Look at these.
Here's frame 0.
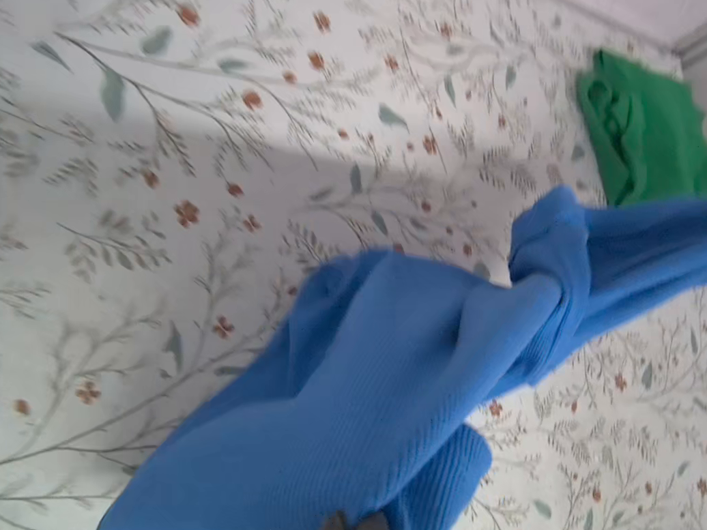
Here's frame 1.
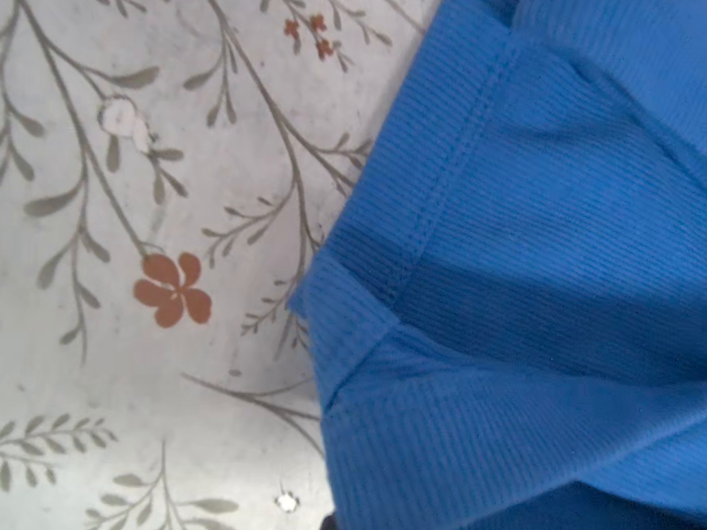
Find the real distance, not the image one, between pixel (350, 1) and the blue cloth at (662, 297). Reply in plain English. Around 11 cm, point to point.
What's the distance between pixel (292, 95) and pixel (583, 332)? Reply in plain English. They're about 9 cm apart.
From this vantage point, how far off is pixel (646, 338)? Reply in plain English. About 12 cm.
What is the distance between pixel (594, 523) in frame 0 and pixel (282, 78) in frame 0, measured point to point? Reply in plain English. About 48 cm.
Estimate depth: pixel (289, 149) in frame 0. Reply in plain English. It's 37 cm away.
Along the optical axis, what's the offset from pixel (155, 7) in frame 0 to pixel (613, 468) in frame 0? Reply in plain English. That's about 11 cm.
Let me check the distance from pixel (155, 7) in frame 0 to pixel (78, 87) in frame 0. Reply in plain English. Estimated: 9 cm.
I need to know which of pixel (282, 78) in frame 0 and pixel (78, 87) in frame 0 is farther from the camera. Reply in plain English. The farther one is pixel (282, 78) in frame 0.
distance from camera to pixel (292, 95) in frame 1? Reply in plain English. 11 cm.
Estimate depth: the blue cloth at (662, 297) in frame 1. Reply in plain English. It's roughly 12 cm from the lens.
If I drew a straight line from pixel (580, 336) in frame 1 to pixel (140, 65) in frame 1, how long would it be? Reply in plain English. Roughly 13 cm.
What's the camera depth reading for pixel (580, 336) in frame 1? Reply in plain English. Around 12 cm.
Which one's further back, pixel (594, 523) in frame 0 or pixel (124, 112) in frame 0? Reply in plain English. Pixel (594, 523) in frame 0 lies farther out.
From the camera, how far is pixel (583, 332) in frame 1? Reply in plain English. Somewhere near 12 cm.
